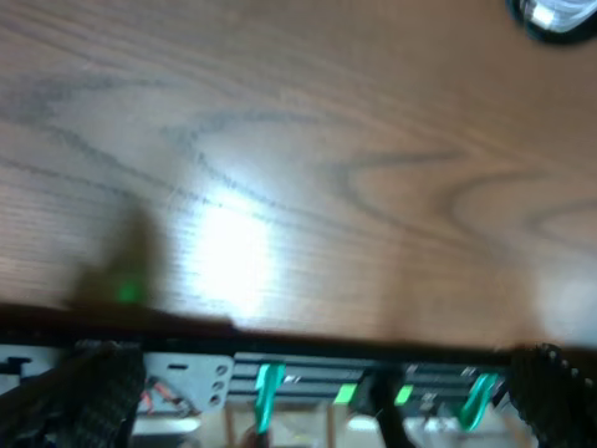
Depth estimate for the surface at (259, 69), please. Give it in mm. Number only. 260
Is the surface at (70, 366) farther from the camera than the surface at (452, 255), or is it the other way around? surface at (452, 255)
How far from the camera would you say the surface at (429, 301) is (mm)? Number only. 380
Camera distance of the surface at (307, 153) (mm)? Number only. 292
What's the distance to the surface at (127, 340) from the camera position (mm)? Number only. 331
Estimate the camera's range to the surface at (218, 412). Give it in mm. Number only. 351
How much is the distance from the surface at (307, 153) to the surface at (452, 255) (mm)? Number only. 167
